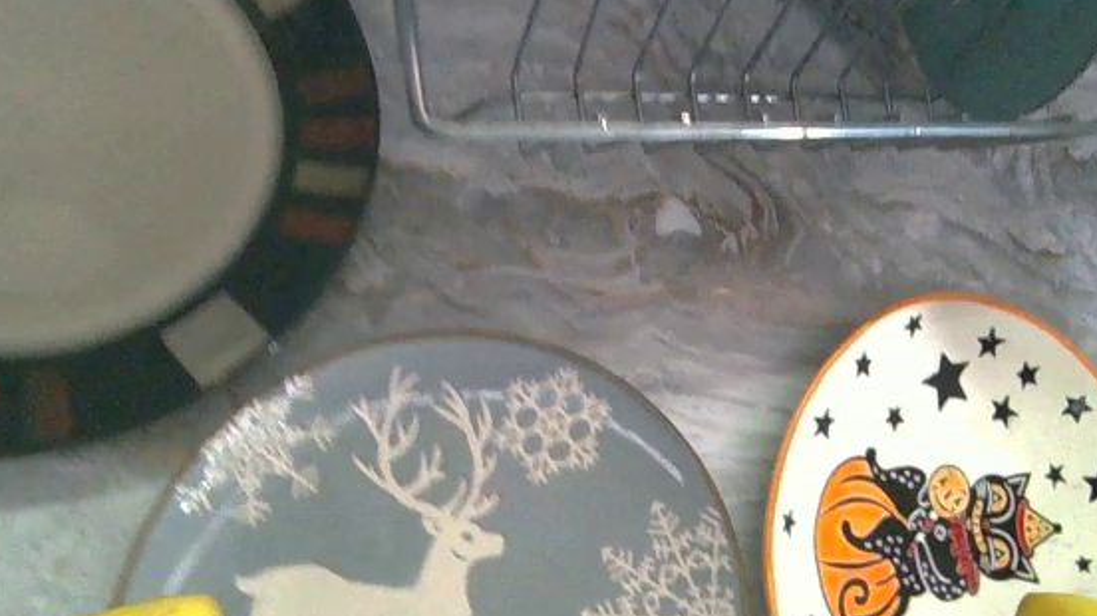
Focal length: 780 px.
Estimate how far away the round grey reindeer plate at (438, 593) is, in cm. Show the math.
True size: about 21.0 cm
Opposite edges: (124, 578), (744, 578)
Apparent size = 744 - 124 = 620 px
Distance from the camera = focal length * true size / apparent size = 780 * 21.0 / 620 = 26.4 cm
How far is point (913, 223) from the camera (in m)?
0.38
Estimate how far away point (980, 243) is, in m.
0.40
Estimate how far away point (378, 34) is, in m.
0.31
